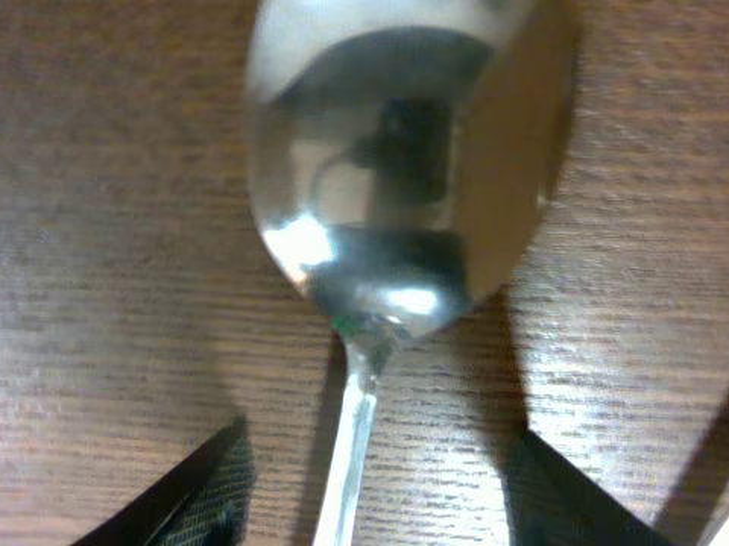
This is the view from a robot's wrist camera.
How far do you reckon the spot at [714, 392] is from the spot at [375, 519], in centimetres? Estimated: 7.0 centimetres.
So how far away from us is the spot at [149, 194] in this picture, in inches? 3.1 inches, roughly.
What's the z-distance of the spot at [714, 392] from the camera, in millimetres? Estimated at 88 millimetres.
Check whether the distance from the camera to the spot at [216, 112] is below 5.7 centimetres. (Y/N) N
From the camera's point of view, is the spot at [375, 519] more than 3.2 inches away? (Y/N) Y
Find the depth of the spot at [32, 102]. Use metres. 0.074 metres or so.
